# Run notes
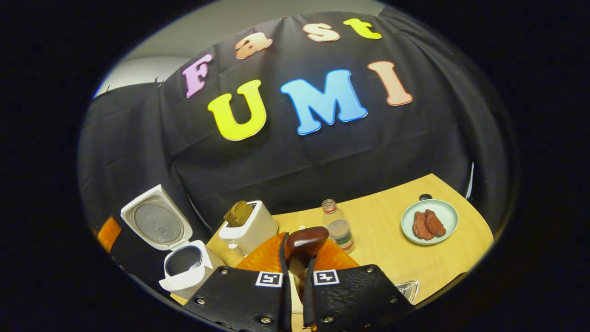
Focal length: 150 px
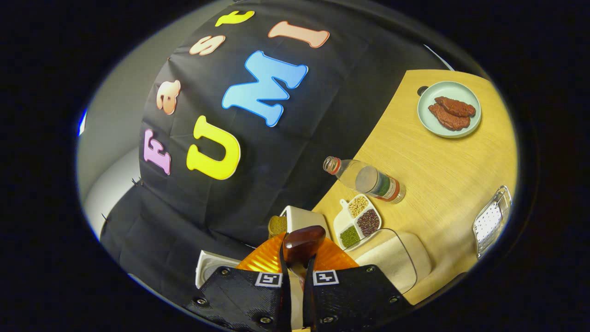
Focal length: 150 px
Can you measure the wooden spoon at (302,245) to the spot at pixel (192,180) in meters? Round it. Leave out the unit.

0.92

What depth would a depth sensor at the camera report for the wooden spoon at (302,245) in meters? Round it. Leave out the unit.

0.08

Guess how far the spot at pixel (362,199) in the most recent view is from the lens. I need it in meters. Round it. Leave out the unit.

0.44

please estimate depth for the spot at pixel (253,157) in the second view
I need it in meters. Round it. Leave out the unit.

0.74

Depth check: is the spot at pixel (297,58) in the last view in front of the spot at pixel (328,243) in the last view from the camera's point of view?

no

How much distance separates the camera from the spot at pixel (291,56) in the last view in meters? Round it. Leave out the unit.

0.50

